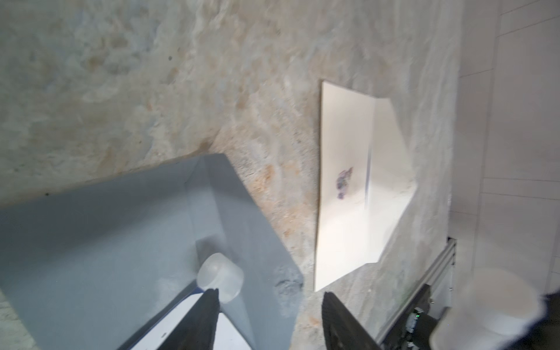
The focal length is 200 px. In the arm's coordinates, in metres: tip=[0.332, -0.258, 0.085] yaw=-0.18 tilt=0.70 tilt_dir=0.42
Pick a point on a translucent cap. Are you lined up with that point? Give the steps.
Translucent cap: pixel (219, 277)
Going straight down, the gripper lands at: (213, 247)
Offset right in the picture: about 0.003 m
Offset up in the picture: about -0.023 m
Picture right, in the arm's axes = (cos(yaw), sin(yaw)) = (cos(-0.18), sin(-0.18)) = (0.984, -0.179)
Picture up, in the arm's axes = (-sin(yaw), cos(yaw)) = (0.179, 0.984)
Move = offset right * picture right + offset up * picture up = 0.003 * (0.984, -0.179) + (-0.023) * (0.179, 0.984) = (-0.001, -0.023) m
New position = tip + move = (0.332, -0.258) + (-0.001, -0.023) = (0.331, -0.281) m
Distance to move = sqrt((-0.001)^2 + (-0.023)^2) = 0.023 m
Lined up (within 0.02 m)? 0.023 >= 0.02, so no
